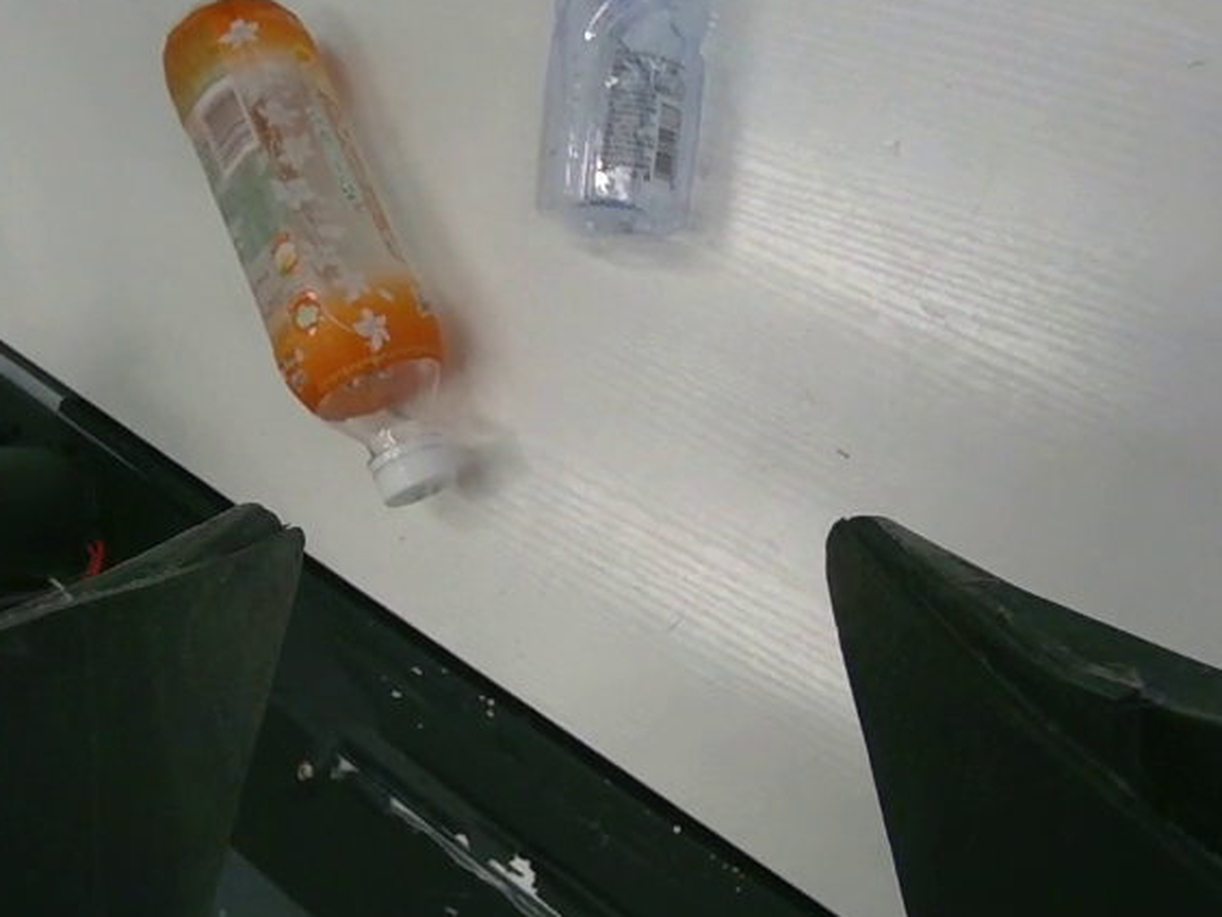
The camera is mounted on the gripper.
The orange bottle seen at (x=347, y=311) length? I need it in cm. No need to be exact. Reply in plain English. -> From one end to the other, the orange bottle seen at (x=347, y=311) is roughly 22 cm.
